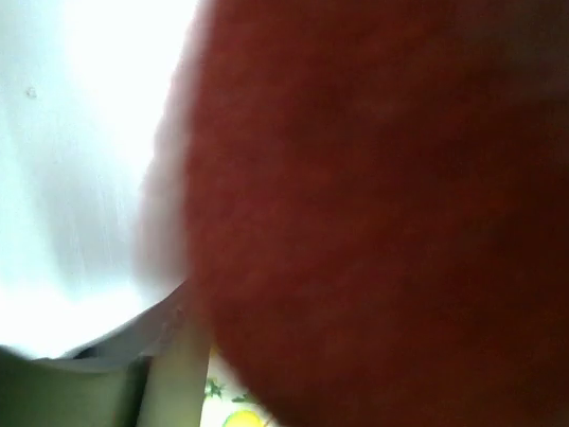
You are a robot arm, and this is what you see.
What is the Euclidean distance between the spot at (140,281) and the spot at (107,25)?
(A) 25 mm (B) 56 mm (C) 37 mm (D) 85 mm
(D)

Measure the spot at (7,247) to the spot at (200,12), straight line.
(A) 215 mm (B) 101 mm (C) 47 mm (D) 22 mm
(B)

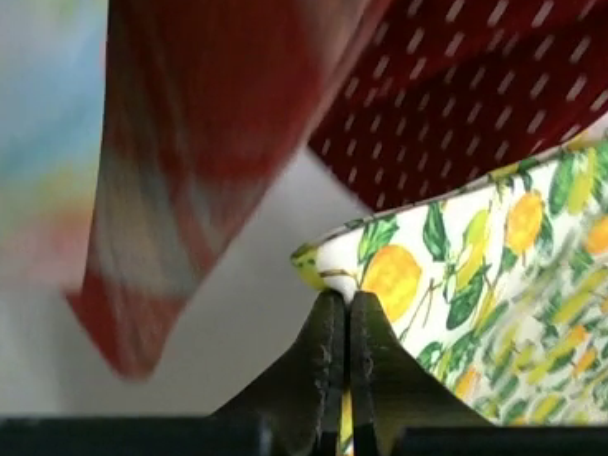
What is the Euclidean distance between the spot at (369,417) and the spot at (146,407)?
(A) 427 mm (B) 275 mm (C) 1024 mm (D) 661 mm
(B)

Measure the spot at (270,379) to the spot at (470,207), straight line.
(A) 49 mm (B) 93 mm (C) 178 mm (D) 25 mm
(B)

